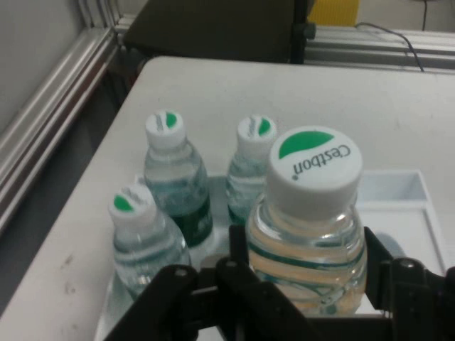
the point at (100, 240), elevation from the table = 0 mm
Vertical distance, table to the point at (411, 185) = 65 mm
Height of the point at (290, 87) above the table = 0 mm
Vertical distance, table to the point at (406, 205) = 80 mm
